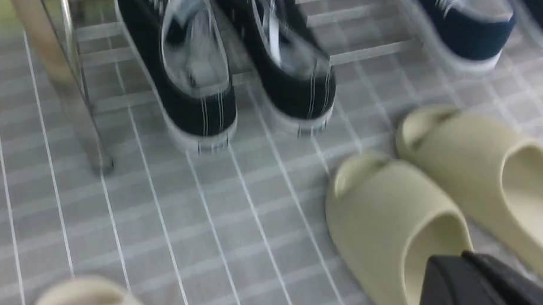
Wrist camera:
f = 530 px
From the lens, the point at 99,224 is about 0.566 m away.
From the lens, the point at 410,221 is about 0.500 m away.
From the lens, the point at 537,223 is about 0.556 m away.
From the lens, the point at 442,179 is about 0.574 m away.
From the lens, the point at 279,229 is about 0.580 m away.
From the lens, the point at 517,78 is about 0.726 m away.
